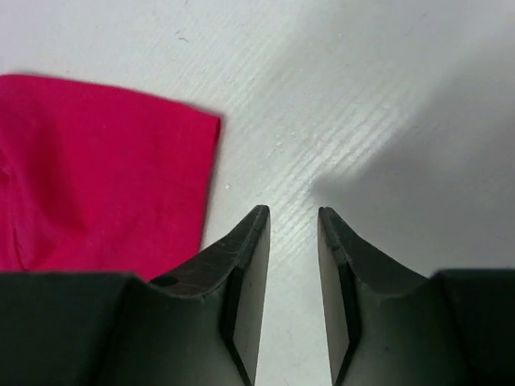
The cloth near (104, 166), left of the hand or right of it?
Left.
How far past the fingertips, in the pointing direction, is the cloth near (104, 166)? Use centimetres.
6.0 cm.
